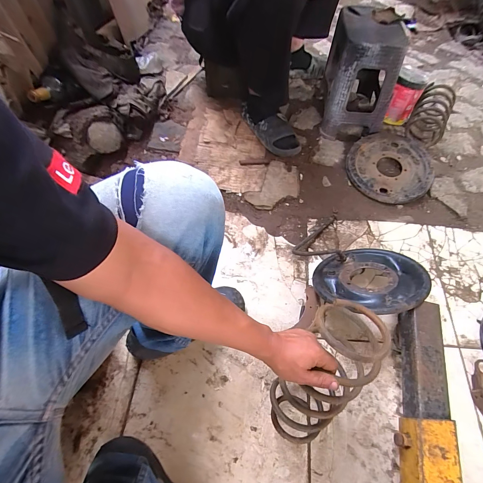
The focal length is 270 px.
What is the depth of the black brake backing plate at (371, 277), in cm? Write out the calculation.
Edges: (316, 266), (429, 294)
Physical size ≈ 29.9 cm
Size in pixels = √((429 - 316)² + (294 - 266)²) = 116 px
Depth = focal length · physical size / size in pixels = 270 · 29.9 / 116 = 69.6 cm
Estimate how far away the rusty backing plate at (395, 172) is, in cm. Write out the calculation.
Edges: (345, 168), (433, 168)
Physical size ≈ 31.9 cm
Size in pixels = 433 - 345 = 88 px
Depth = focal length · physical size / size in pixels = 270 · 31.9 / 88 = 97.9 cm
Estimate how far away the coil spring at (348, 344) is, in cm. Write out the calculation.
Edges: (368, 308), (288, 441)
Physical size ≈ 27.6 cm
Size in pixels = √((368 - 288)² + (441 - 308)²) = 155 px
Depth = focal length · physical size / size in pixels = 270 · 27.6 / 155 = 48.1 cm
